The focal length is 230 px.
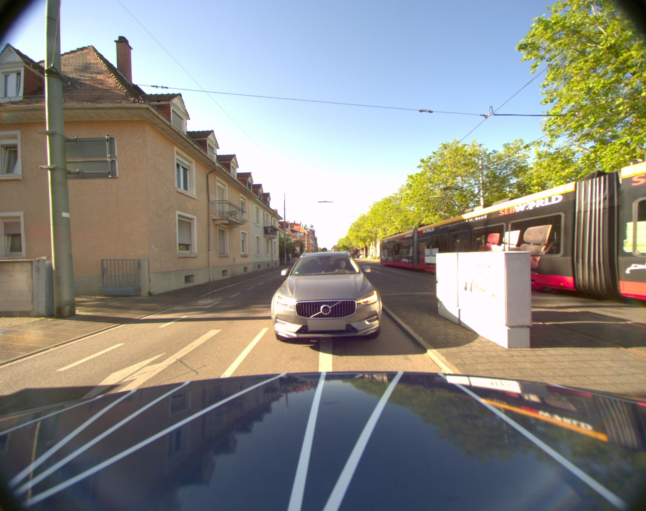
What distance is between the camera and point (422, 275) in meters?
15.2

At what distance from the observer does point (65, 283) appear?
590cm

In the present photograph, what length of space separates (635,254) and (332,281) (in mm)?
6687

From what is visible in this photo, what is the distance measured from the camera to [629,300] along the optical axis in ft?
17.1

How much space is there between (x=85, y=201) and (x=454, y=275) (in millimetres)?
13379

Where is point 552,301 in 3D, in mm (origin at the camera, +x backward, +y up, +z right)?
(-6810, -1309, 6838)

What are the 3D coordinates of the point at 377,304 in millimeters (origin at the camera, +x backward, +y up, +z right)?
(-3925, -799, 931)

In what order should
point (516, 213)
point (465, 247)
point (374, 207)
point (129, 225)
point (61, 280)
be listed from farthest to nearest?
point (374, 207)
point (465, 247)
point (129, 225)
point (516, 213)
point (61, 280)

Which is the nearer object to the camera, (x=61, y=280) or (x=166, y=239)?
(x=61, y=280)

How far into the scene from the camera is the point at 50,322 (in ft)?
19.1

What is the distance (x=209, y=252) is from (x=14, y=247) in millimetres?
7516

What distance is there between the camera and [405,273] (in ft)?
57.7

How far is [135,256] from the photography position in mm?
9262

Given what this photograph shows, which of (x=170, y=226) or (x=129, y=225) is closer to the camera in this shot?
(x=129, y=225)

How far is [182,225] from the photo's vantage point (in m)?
11.8

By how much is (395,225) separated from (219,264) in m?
40.9

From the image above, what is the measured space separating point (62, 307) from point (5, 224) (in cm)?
786

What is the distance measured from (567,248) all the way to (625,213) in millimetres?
1469

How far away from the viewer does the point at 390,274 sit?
54.8 ft

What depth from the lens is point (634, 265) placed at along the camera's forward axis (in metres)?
4.98

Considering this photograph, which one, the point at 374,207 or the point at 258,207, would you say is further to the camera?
the point at 374,207

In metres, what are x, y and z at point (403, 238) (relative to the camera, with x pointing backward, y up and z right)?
(-19.42, 1.63, 6.76)

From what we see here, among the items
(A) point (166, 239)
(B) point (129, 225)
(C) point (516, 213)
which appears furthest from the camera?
(A) point (166, 239)
